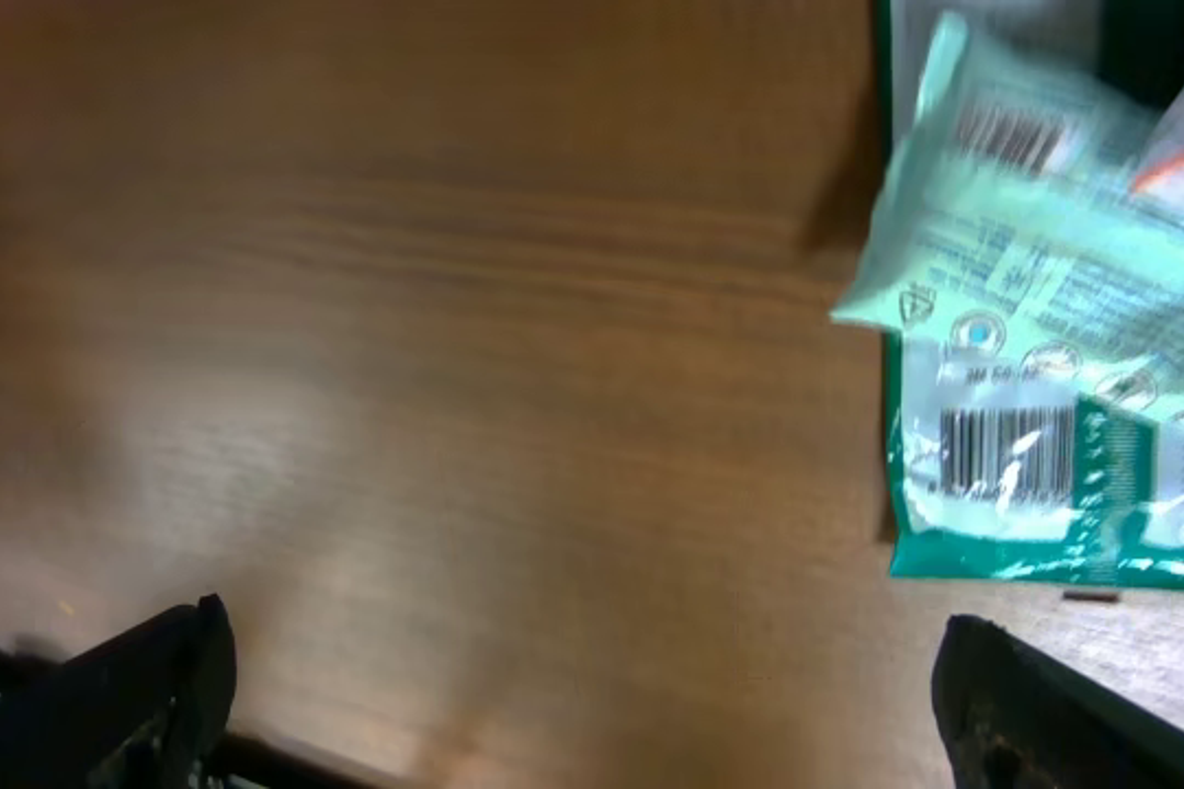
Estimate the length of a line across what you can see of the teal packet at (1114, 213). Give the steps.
Physical size ≈ 6.5 cm
Endpoints: (1059, 375), (1150, 112)
Size in the image = √((1150 - 1059)² + (375 - 112)²) = 278 px
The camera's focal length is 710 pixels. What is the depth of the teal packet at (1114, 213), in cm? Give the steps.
Distance from the camera = focal length × physical size / size in the image = 710 × 6.5 / 278 = 16.6 cm
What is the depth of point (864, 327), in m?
0.241
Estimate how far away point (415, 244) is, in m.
0.294
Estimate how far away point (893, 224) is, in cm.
20.0
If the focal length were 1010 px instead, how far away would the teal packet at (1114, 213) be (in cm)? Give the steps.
Distance from the camera = focal length × physical size / size in the image = 1010 × 6.5 / 278 = 23.6 cm
